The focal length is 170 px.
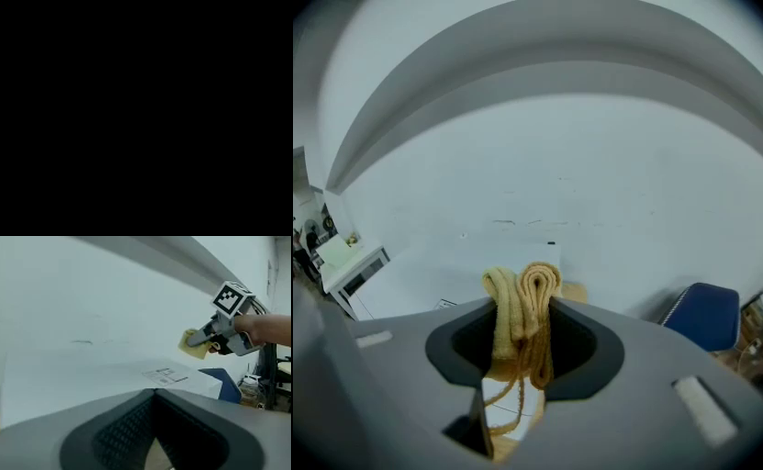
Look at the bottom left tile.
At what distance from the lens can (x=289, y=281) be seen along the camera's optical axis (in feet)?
7.55

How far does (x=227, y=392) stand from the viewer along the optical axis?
1.15m

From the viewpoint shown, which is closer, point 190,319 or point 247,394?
point 190,319

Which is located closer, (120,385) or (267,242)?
(120,385)

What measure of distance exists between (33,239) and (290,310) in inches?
142.17

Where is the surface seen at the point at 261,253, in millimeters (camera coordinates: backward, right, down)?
(-1556, 1475, -1168)

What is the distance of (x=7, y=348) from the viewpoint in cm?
41.6

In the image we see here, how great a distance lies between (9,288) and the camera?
370mm

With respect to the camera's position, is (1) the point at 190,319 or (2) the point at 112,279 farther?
(1) the point at 190,319

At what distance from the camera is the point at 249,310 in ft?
1.12

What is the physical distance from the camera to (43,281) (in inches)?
16.76

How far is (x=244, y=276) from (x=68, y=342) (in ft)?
4.63

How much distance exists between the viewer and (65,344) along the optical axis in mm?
538

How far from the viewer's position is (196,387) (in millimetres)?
364

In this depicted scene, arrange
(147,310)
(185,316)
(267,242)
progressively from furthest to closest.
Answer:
(267,242), (185,316), (147,310)

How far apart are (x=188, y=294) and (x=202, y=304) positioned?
18.7cm

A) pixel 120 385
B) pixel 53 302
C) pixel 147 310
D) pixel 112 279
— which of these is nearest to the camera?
pixel 120 385

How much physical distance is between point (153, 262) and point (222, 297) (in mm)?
478

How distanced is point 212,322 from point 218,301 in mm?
52

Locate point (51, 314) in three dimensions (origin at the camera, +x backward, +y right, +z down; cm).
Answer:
(-47.6, -29.9, -10.9)

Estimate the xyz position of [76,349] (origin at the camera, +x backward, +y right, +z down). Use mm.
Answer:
(-569, -242, -7)

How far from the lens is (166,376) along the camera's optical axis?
401 mm

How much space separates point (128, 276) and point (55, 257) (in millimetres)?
293
